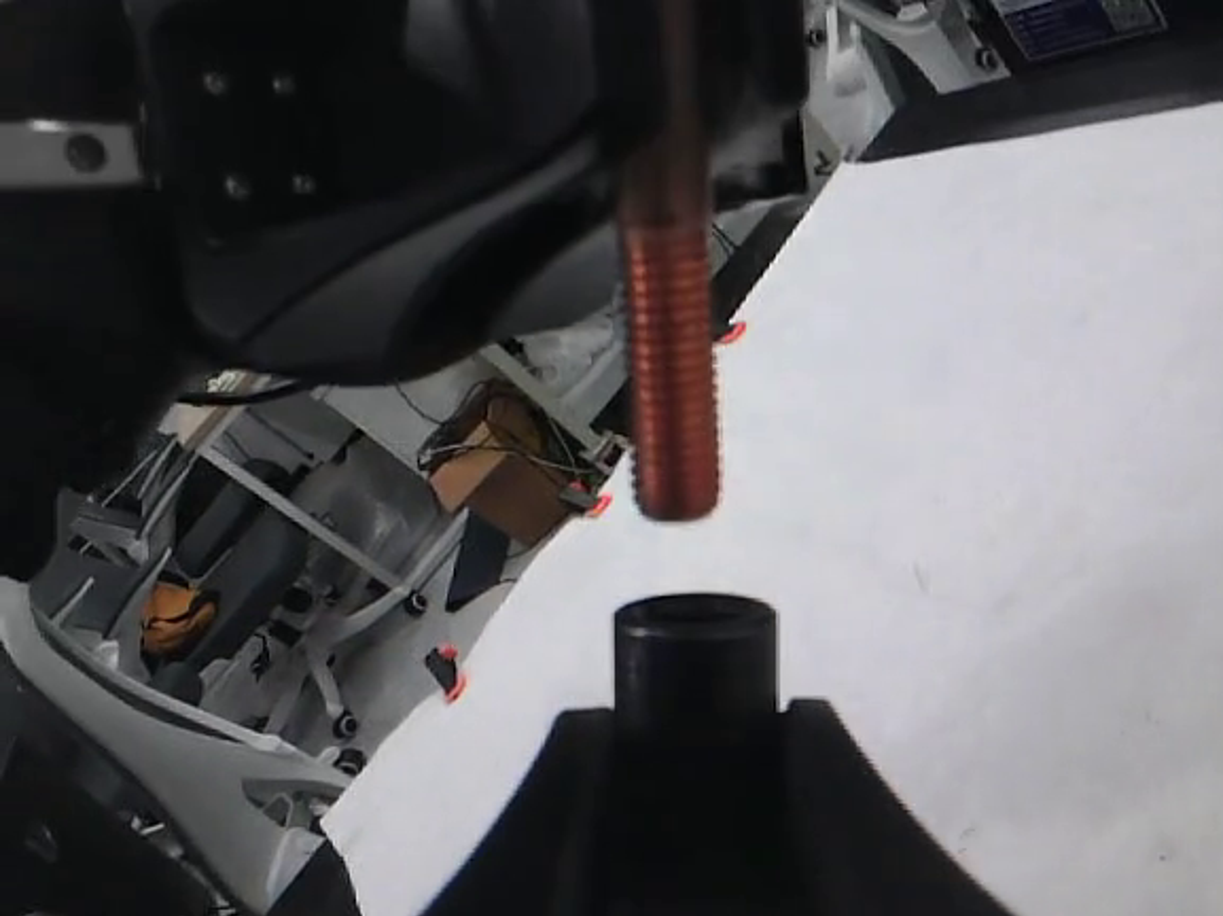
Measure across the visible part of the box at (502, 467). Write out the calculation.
Physical span ≈ 27.7 cm
Edge pixels: (459, 441), (562, 503)
Span in pixels = √((562 − 459)² + (503 − 441)²) = 120 px
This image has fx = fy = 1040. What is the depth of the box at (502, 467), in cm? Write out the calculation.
Depth = focal length × physical span ÷ span in pixels = 1040 × 27.7 ÷ 120 = 240.1 cm
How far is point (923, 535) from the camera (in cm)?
47.4
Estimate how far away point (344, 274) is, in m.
0.14
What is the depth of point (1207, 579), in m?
0.36
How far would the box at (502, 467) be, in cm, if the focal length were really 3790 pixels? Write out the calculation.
Depth = focal length × physical span ÷ span in pixels = 3790 × 27.7 ÷ 120 = 874.9 cm
